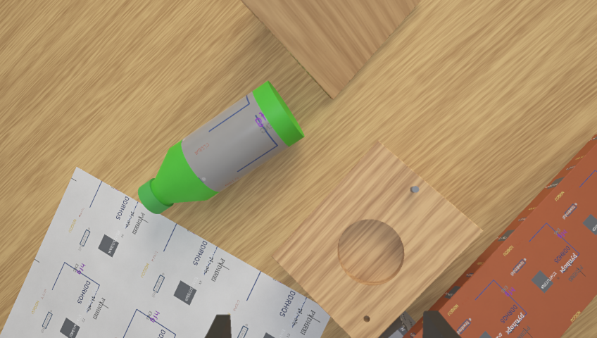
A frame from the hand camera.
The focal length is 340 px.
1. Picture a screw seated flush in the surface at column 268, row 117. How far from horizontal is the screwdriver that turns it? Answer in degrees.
76
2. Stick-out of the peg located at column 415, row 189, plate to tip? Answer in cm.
1.2
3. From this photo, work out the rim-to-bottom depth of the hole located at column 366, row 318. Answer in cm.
0.6
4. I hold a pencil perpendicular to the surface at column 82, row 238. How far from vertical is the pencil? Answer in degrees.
0
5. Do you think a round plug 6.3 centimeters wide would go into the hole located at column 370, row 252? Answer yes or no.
no
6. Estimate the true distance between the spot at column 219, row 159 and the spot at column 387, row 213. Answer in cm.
13.4
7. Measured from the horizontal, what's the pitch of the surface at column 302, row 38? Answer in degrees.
50
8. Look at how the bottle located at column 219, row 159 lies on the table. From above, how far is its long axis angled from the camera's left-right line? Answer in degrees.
31
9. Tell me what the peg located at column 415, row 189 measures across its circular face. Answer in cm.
0.4
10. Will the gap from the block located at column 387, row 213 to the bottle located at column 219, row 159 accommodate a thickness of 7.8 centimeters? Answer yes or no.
no
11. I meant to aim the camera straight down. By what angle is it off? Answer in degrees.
12
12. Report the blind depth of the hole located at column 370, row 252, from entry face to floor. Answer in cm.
1.1
